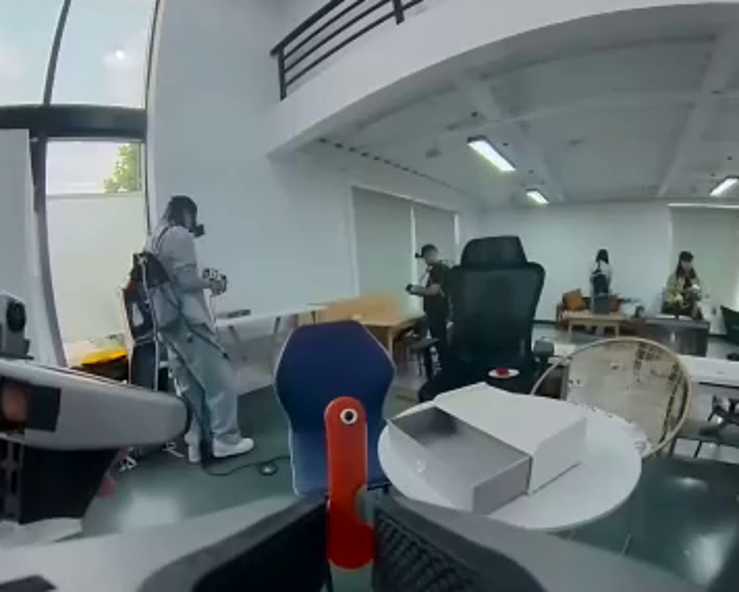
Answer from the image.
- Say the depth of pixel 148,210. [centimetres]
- That's 247.3cm.
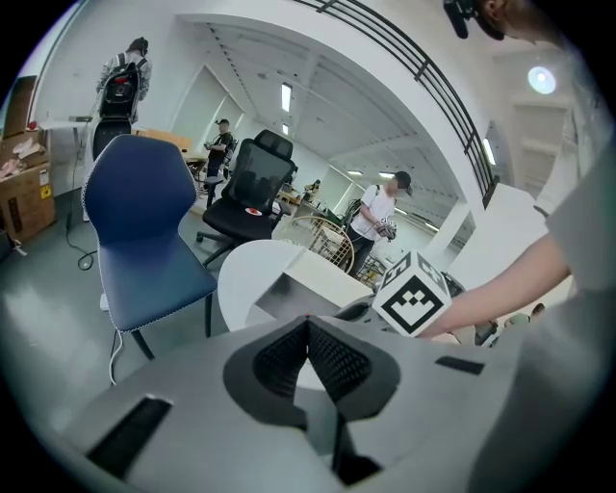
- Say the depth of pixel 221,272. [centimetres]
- That's 28.9cm.
